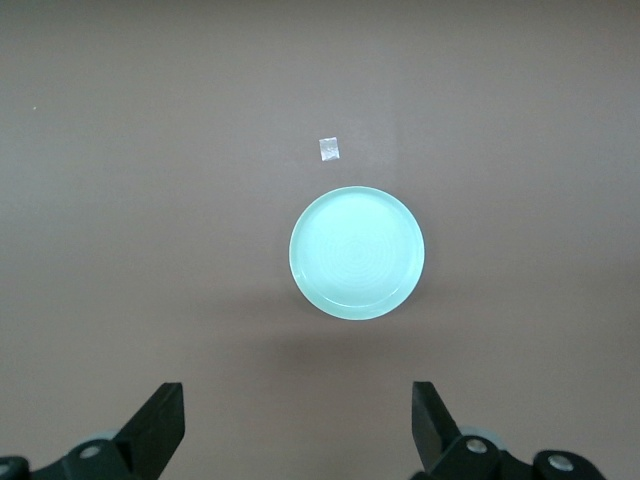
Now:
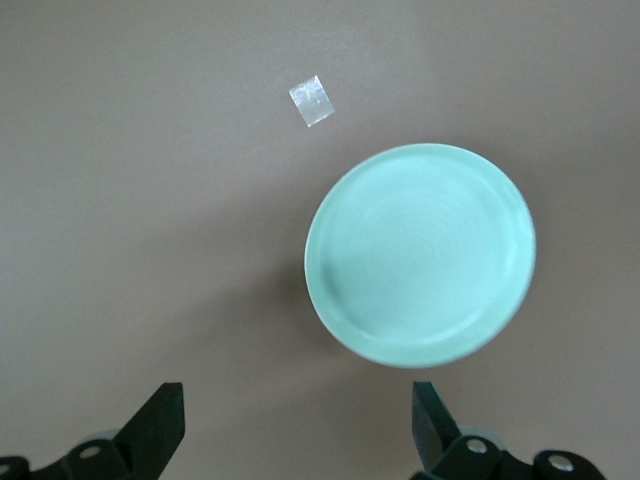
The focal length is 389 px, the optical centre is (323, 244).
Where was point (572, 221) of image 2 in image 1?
[450, 265]
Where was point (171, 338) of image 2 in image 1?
[202, 247]
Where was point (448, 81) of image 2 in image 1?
[402, 164]
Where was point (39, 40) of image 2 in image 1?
[209, 73]
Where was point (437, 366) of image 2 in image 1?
[347, 325]
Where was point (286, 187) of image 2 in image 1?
[299, 187]
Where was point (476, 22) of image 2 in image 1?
[425, 140]
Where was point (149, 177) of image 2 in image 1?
[231, 155]
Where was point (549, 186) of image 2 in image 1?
[442, 240]
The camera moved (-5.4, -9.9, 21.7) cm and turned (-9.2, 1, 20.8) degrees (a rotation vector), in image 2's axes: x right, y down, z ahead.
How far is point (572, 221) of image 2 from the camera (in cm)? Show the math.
In image 1: (450, 265)
Lens distortion: small
With the camera's turn undone = (450, 265) rotated by (9.2, -1, -20.8) degrees = (432, 158)
Parallax in x = 432 - 572 = -140 px
Pixels from centre = 432 - 323 = 109 px
Depth = (focal length * move right - pixels from centre * move ahead) / parallax = (389 * (-5.4) - 109 * 21.7) / (-140) = (-2100.6 - 2365.3) / (-140) = -4465.9 / (-140) = 31.9 cm
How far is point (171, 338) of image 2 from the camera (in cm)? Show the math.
In image 1: (202, 247)
Lens distortion: small
With the camera's turn undone = (202, 247) rotated by (9.2, -1, -20.8) degrees = (192, 230)
Parallax in y = 230 - 338 = -108 px
Pixels from centre = 230 - 244 = -14 px
Depth = (focal length * move down - pixels from centre * move ahead) / parallax = (389 * (-9.9) - (-14) * 21.7) / (-108) = (-3851.1 - (-303.8)) / (-108) = -3547.3 / (-108) = 32.8 cm
